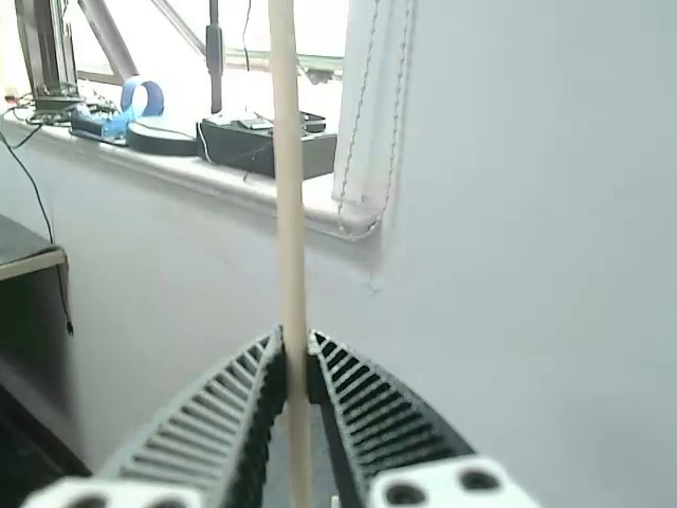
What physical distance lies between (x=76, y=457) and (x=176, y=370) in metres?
0.673

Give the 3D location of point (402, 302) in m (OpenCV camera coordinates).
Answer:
(0.072, 0.050, 0.525)

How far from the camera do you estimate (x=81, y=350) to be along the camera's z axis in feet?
3.492

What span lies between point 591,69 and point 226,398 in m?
0.399

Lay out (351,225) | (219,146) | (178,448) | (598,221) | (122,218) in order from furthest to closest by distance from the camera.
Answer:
(122,218) > (219,146) > (351,225) > (598,221) > (178,448)

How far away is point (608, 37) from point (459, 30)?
120mm

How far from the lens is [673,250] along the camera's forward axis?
0.371 m

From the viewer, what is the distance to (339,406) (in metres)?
0.096

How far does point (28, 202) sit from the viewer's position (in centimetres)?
102.2

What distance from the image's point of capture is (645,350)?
0.404 metres

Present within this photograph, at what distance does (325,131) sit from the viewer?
61.6 centimetres

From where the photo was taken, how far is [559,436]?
46.5 centimetres

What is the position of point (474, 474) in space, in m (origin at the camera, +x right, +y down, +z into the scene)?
(0.022, 0.035, 0.076)

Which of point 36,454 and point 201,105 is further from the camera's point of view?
point 36,454

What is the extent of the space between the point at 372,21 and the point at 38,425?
142.6 cm

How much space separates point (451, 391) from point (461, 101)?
0.300 meters

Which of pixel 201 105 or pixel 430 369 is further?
pixel 201 105

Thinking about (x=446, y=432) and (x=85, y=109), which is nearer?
(x=446, y=432)

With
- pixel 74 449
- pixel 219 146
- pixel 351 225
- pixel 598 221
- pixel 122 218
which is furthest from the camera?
pixel 74 449

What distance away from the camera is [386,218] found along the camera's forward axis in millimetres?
510

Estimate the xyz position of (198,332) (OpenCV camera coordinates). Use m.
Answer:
(-0.222, 0.122, 0.764)

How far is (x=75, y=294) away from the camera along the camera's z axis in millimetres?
1011
